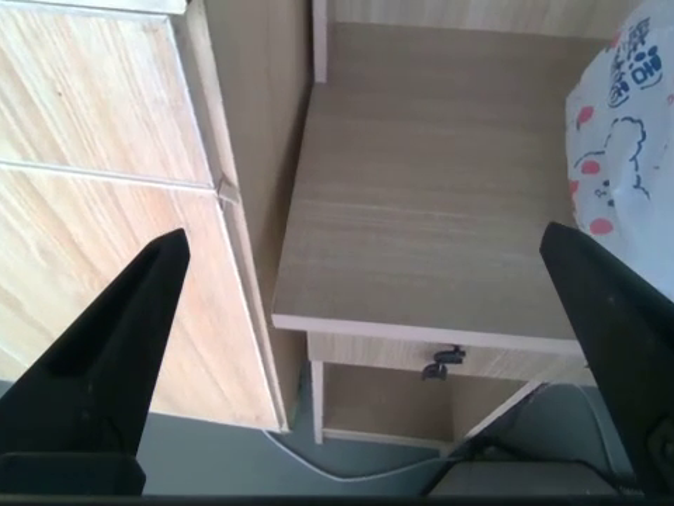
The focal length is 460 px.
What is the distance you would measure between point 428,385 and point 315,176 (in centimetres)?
64.5

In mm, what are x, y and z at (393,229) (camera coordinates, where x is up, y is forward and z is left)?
(22, 468, -56)

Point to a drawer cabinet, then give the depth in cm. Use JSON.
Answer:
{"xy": [25, 211], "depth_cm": 39.9}

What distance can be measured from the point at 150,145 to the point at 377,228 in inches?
9.18

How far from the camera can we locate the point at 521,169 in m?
0.53

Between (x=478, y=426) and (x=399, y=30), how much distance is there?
64.6 cm

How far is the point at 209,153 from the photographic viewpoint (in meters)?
0.32

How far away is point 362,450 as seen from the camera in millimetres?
1021

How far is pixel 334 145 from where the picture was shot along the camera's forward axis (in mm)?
533

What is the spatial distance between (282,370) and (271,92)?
1.484 ft

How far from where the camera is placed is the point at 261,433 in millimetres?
1032

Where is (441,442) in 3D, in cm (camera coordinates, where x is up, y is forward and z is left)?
(-38.5, 94.3, -21.1)

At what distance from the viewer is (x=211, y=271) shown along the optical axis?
0.44m

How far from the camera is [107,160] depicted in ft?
1.09

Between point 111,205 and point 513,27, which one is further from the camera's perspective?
point 513,27

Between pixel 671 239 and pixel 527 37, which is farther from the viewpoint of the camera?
pixel 527 37

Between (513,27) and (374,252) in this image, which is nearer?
(374,252)

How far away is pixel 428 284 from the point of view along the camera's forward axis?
43.4 centimetres
